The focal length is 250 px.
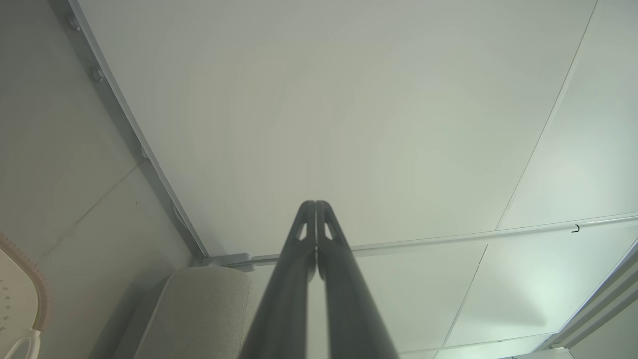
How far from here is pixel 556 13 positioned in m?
0.48

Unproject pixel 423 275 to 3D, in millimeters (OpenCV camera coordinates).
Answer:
(461, 438, 1038)

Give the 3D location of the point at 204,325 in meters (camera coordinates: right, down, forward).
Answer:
(-0.234, 0.320, 0.504)

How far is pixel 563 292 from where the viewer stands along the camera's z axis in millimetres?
1139

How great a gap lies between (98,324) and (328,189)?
0.64 m

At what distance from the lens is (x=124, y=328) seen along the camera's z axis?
0.58 m

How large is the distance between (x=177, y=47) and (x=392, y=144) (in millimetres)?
567

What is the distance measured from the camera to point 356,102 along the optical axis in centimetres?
60.0

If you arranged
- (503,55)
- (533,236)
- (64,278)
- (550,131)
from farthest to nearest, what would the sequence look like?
1. (533,236)
2. (550,131)
3. (503,55)
4. (64,278)

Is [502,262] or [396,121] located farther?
[502,262]

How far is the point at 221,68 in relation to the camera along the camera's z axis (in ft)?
1.80

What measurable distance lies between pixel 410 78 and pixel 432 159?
25.3 centimetres

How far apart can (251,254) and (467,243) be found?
82.6cm

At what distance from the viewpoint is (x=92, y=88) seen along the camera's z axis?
565mm

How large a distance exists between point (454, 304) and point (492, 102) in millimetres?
1051

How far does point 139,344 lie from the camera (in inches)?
18.63

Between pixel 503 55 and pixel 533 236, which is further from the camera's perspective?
pixel 533 236

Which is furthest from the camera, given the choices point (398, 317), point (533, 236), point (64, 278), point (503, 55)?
point (398, 317)

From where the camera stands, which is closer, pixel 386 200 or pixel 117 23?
pixel 117 23

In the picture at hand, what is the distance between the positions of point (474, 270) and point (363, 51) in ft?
3.33

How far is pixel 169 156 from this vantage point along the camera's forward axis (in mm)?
685

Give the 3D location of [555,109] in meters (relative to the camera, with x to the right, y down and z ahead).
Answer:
(0.625, -0.167, 0.609)

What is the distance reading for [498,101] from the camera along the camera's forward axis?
0.60 metres
